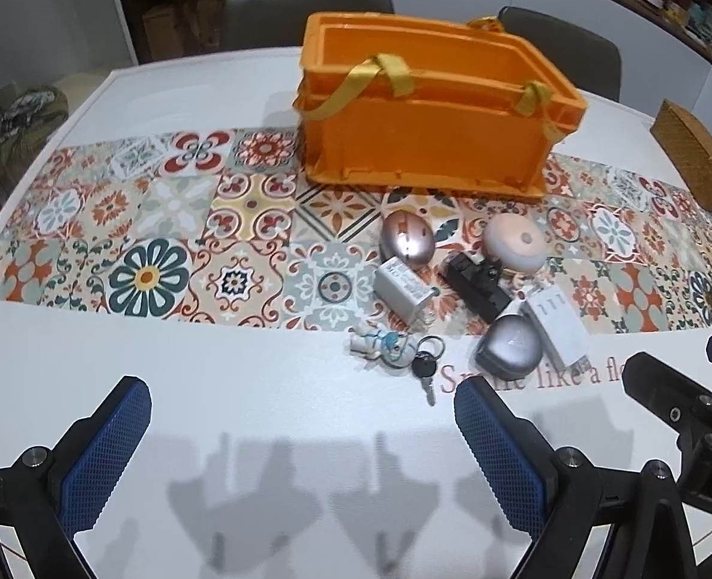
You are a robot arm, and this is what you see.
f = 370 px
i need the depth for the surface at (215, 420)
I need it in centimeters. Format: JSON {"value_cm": 25.9}
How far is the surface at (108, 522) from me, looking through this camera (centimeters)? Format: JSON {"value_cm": 20.0}
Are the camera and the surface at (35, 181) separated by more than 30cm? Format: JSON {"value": true}
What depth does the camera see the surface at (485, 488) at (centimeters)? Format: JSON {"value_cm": 24.6}
